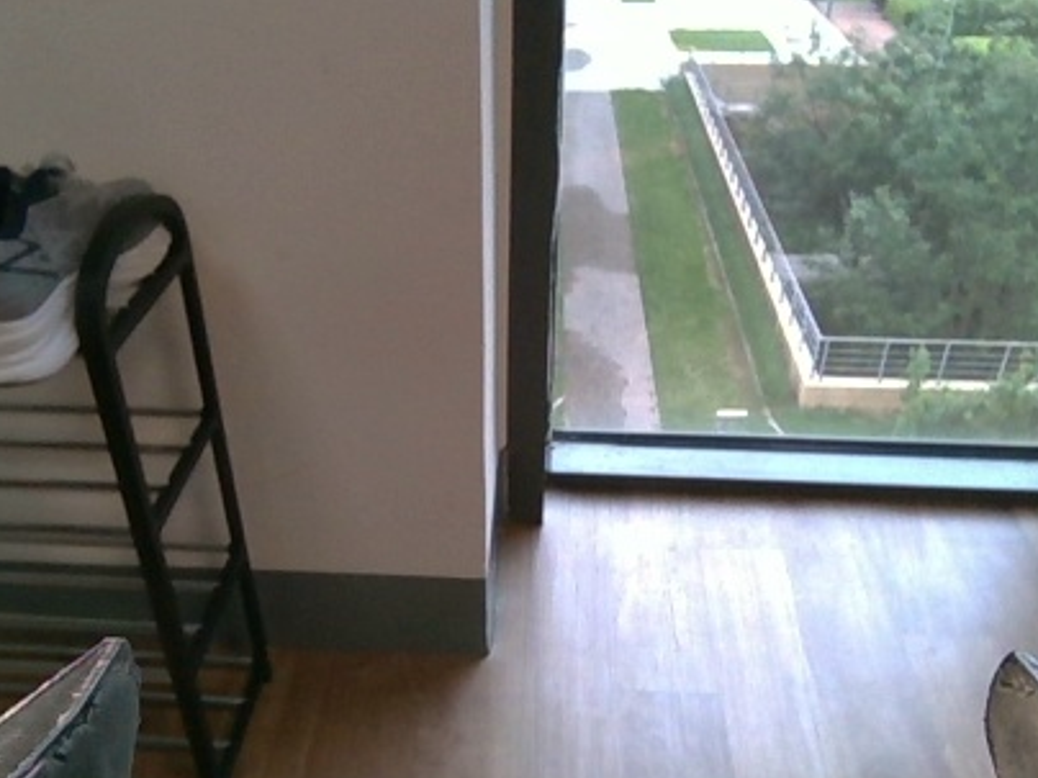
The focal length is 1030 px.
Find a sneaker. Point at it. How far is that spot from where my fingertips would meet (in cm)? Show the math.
Where the fingertips would meet: pixel (561, 678), depth ≈ 10.0 cm
Sneaker: pixel (14, 245), depth ≈ 64.7 cm
Ahead = object depth − fingertip depth = 64.7 − 10.0 = 54.7 cm
Right of the fingertips ≈ -30.5 cm
Down from the fingertips ≈ -15.2 cm
Distance = √(ahead² + right² + down²) = √(54.7² + (-30.5)² + (-15.2)²) = 64.4 cm
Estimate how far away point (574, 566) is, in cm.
128.1
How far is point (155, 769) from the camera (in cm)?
100.7
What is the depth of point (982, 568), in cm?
127.6
